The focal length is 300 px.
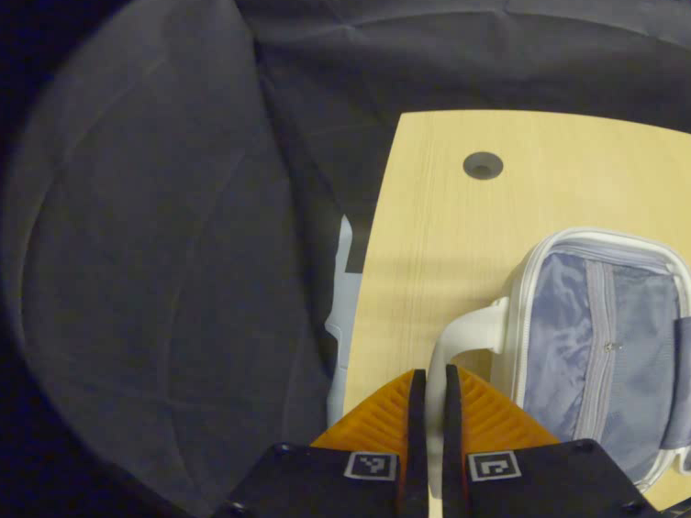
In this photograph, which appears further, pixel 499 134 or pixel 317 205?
pixel 317 205

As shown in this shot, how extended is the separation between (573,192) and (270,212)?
2.713 feet

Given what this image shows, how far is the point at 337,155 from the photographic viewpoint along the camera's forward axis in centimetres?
104.0

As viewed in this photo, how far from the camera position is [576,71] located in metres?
0.383

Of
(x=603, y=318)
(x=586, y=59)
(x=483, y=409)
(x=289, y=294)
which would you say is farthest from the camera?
(x=289, y=294)

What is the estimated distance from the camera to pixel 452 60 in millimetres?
528

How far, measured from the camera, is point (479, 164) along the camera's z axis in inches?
17.69

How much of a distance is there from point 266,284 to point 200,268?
0.267 m

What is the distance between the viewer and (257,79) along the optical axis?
2.471ft

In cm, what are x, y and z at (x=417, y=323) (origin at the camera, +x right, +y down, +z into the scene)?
(9.3, 9.9, 37.9)

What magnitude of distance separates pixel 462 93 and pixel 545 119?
0.264 meters

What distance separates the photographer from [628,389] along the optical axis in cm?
14.9

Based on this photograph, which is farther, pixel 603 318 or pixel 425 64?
pixel 425 64

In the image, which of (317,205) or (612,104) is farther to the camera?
(317,205)

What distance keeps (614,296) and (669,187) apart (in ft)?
1.343

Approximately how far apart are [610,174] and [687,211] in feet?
0.612

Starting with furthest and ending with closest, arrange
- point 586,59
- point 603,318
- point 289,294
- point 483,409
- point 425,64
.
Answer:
1. point 289,294
2. point 425,64
3. point 586,59
4. point 603,318
5. point 483,409

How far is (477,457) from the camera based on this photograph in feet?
0.210

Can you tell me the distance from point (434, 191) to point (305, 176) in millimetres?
744

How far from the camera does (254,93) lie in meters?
0.764

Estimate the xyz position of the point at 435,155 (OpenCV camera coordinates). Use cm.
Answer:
(15.7, -21.9, 49.3)

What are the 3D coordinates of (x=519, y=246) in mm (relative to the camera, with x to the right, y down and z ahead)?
(247, -20, 366)

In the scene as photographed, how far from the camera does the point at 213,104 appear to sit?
0.626 m
